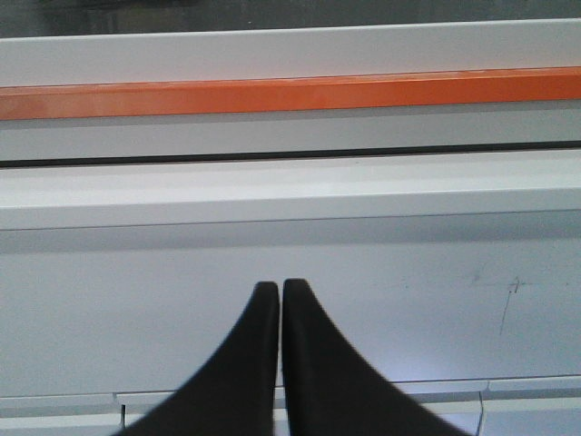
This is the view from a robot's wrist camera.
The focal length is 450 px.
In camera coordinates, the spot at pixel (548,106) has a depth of 36.4 centimeters.
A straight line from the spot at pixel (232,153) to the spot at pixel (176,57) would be 8.8 centimeters long.
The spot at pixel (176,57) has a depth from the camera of 35.4 centimeters.
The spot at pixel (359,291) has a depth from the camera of 38.5 centimeters.
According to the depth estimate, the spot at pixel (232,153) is 38.5 centimeters from the camera.
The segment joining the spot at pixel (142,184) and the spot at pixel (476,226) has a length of 26.8 centimeters.
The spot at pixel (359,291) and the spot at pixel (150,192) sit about 19.3 centimeters from each other.
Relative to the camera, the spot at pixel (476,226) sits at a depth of 36.1 centimeters.
